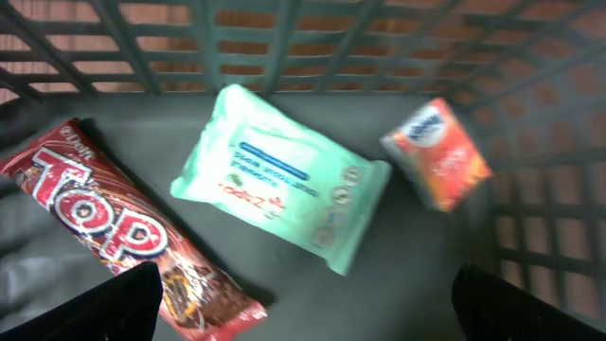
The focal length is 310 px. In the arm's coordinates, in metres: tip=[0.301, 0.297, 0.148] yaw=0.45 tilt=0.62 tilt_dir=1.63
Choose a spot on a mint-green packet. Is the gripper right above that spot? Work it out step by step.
Mint-green packet: at (266, 169)
Where the gripper would land: (255, 236)
Offset right in the image ≈ 0.003 m
Offset up in the image ≈ 0.046 m
Image right, in the arm's axes = (cos(yaw), sin(yaw)) = (cos(0.45), sin(0.45)) = (0.900, 0.435)
Image up, in the arm's axes = (-sin(yaw), cos(yaw)) = (-0.435, 0.900)
Move = offset right × image right + offset up × image up = 0.003 × (0.900, 0.435) + 0.046 × (-0.435, 0.900) = (-0.017, 0.043) m
New position = tip + move = (0.301, 0.297) + (-0.017, 0.043) = (0.284, 0.340) m
Length of the move = √((-0.017)² + 0.043²) = 0.046 m
Lined up (within 0.02 m)? 0.046 ≥ 0.02, so no
